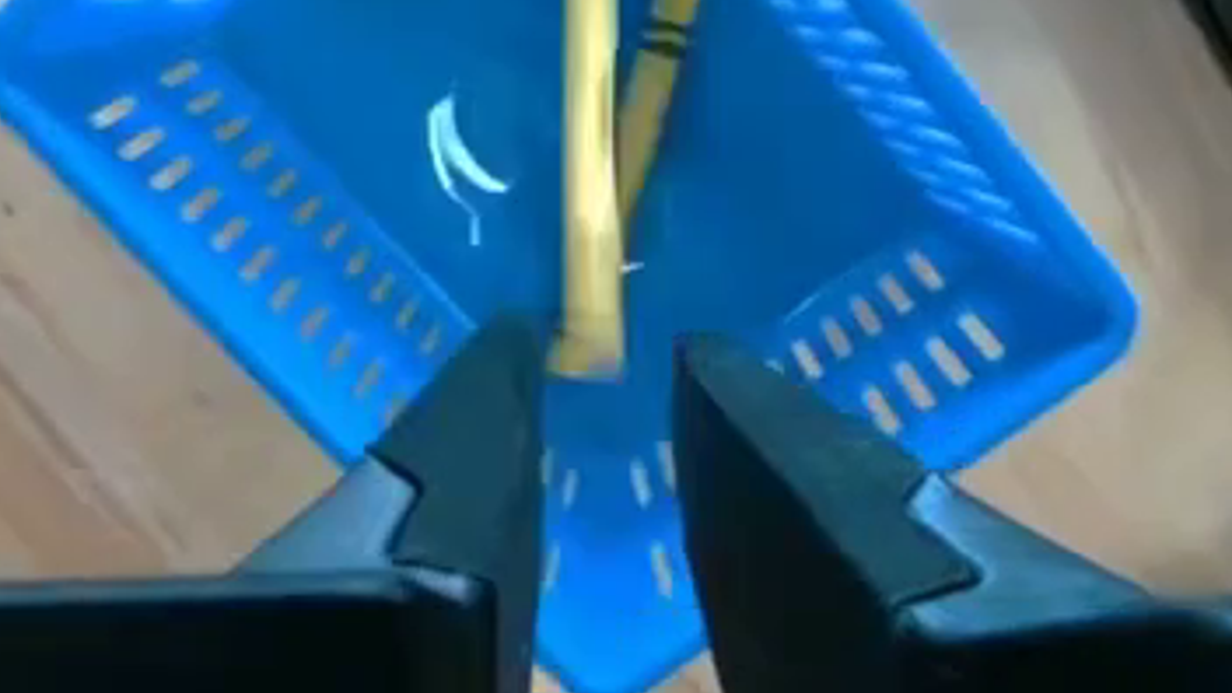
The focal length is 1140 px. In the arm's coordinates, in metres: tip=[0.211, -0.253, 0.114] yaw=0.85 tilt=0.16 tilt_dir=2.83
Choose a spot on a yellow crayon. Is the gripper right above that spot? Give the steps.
Yellow crayon: pixel (586, 71)
Spot straight below the gripper: (619, 166)
Error right in the picture ≈ -0.006 m
Error up in the picture ≈ 0.017 m
Picture right, in the arm's axes = (cos(yaw), sin(yaw)) = (cos(0.85), sin(0.85)) = (0.660, 0.751)
Picture up, in the arm's axes = (-sin(yaw), cos(yaw)) = (-0.751, 0.660)
Move = error right × picture right + error up × picture up = -0.006 × (0.660, 0.751) + 0.017 × (-0.751, 0.660) = (-0.017, 0.007) m
Goal = tip + move = (0.211, -0.253) + (-0.017, 0.007) = (0.194, -0.246) m
Distance to move = √((-0.017)² + 0.007²) = 0.018 m
Lined up (within 0.02 m)? 0.018 < 0.02, so yes
